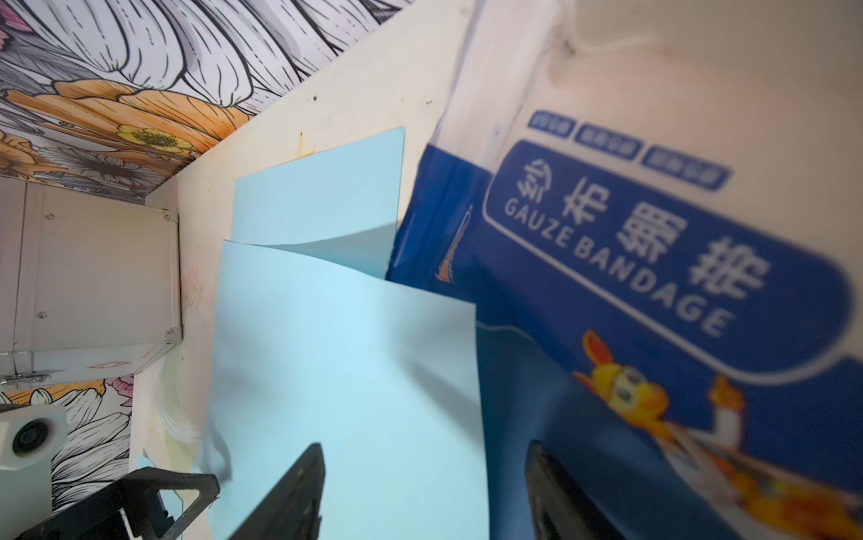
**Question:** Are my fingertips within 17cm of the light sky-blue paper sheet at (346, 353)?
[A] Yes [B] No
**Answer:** A

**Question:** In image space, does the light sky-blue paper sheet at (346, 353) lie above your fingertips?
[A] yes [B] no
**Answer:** A

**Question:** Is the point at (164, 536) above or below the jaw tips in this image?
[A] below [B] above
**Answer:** A

